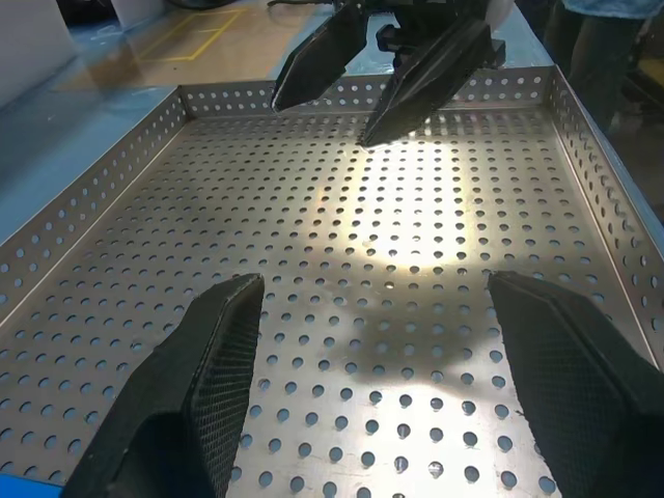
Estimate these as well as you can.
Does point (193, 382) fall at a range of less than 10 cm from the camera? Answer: yes
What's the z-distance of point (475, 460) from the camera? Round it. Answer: 17 cm
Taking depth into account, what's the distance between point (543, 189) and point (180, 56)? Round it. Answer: 62 cm
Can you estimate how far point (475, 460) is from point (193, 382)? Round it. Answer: 15 cm
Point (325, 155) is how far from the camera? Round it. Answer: 38 cm
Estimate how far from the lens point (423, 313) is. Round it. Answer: 23 cm
